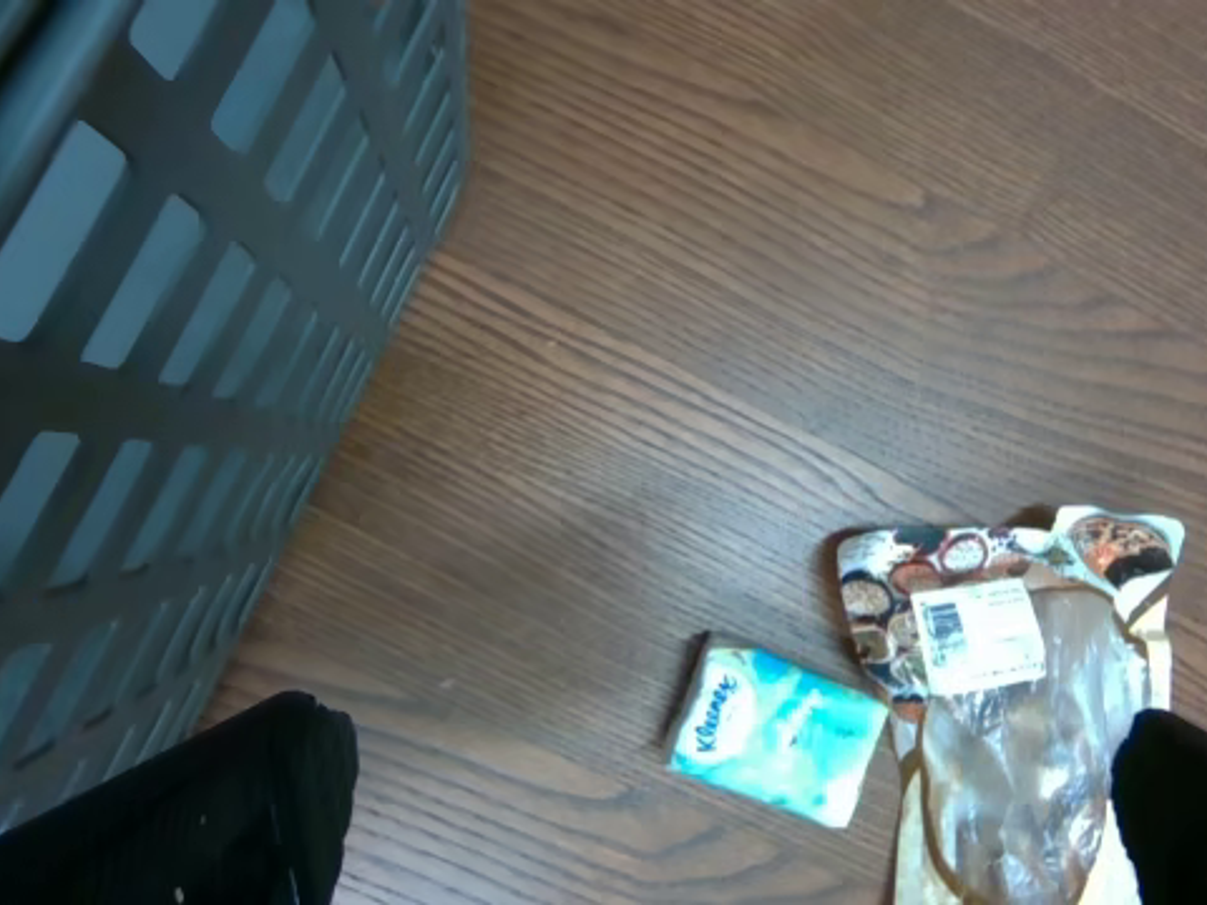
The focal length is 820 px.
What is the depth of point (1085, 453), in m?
0.371
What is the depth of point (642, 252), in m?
0.342
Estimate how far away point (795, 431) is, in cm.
34.8
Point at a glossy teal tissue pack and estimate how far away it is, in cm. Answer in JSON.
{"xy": [775, 730], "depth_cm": 30.9}
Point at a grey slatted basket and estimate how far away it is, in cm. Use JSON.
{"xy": [194, 152], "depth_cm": 12.5}
